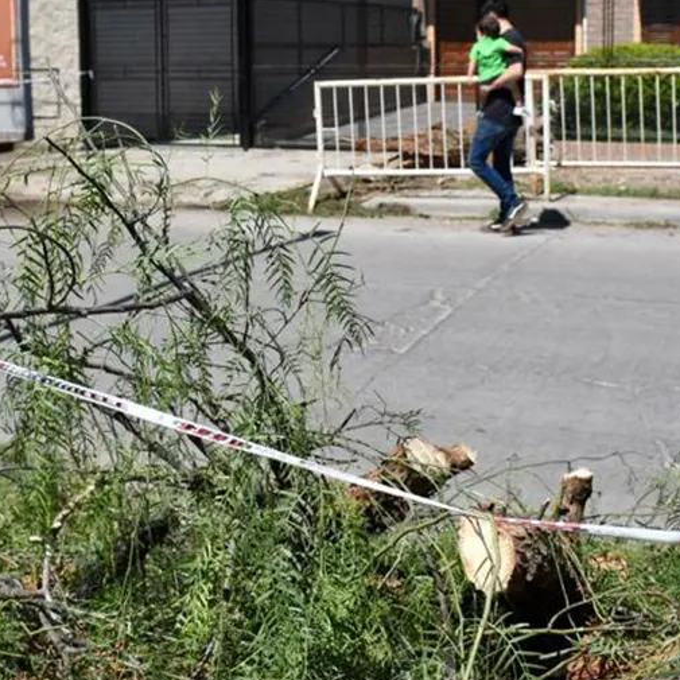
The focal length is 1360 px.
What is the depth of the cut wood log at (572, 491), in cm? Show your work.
Endpoints: (581, 467), (568, 522)
Real span ~ 14.1 cm
Apparent span = sqrt((581 - 568)**2 + (522 - 467)**2) = 57 px
Depth = focal length * real span / apparent span = 1360 * 14.1 / 57 = 336.4 cm
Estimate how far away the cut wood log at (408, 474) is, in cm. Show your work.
Endpoints: (366, 524), (468, 447)
Real span ~ 31.4 cm
Apparent span = sqrt((468 - 366)**2 + (524 - 447)**2) = 128 px
Depth = focal length * real span / apparent span = 1360 * 31.4 / 128 = 333.6 cm
